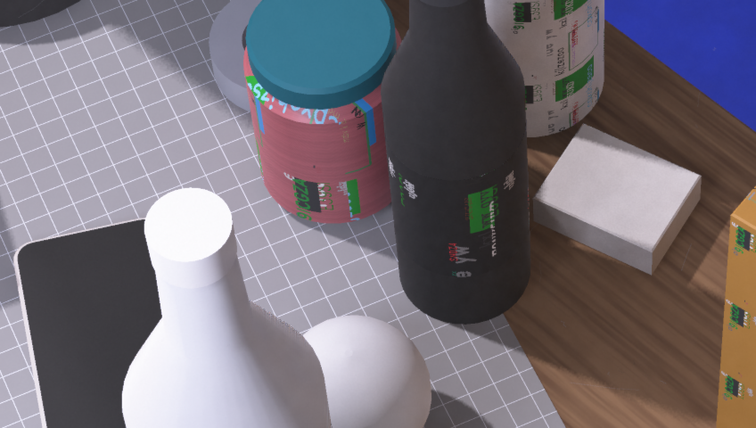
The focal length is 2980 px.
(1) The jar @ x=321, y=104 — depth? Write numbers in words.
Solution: one hundred twenty-nine centimetres
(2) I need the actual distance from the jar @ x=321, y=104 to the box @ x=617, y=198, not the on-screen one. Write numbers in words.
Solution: fifteen centimetres
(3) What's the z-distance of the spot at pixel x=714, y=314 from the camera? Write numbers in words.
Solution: one hundred thirty-three centimetres
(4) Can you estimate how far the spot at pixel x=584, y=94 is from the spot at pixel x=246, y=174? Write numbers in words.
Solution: sixteen centimetres
